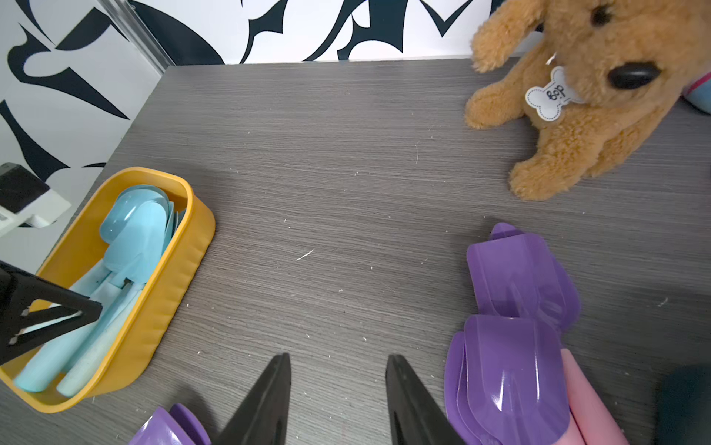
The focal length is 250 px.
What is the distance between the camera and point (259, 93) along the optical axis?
463 mm

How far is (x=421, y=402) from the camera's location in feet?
0.225

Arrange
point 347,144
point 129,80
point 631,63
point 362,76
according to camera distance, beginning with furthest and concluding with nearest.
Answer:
1. point 129,80
2. point 362,76
3. point 347,144
4. point 631,63

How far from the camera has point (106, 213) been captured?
34.3 centimetres

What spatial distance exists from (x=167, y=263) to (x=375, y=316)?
0.759ft

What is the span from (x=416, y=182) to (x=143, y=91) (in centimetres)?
63.2

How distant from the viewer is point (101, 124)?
49.3 centimetres

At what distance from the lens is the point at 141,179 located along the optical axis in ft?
1.135

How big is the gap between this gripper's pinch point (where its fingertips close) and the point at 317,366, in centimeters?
18.6

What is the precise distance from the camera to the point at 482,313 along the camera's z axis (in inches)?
9.19

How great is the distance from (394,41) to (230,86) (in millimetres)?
321

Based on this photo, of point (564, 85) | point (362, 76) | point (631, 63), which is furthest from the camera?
point (362, 76)

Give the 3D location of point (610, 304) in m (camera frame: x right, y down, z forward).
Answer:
(0.247, 0.068, 0.228)

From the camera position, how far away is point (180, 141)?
1.475ft

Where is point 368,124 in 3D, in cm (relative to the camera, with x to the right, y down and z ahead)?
(3.9, -14.1, 37.5)

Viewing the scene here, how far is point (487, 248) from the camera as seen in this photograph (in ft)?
0.799

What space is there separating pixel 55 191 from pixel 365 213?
55.2 cm

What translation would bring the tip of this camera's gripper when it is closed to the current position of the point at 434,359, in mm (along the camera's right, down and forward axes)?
(89, 71, 144)

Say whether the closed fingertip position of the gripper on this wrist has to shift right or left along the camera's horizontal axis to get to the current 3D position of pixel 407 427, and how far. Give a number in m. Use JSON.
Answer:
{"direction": "right", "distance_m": 0.018}

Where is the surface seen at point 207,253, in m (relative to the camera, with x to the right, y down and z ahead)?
(-0.183, 0.037, 0.339)

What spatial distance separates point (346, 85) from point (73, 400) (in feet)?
1.604

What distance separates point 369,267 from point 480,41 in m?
0.229

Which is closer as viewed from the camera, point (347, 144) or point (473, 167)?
point (473, 167)

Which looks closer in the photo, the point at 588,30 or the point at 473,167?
the point at 588,30

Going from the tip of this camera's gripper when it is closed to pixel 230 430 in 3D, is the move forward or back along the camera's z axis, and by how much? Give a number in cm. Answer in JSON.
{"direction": "back", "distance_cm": 3.8}

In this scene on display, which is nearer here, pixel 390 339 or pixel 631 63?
pixel 631 63

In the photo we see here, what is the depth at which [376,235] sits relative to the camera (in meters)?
0.300
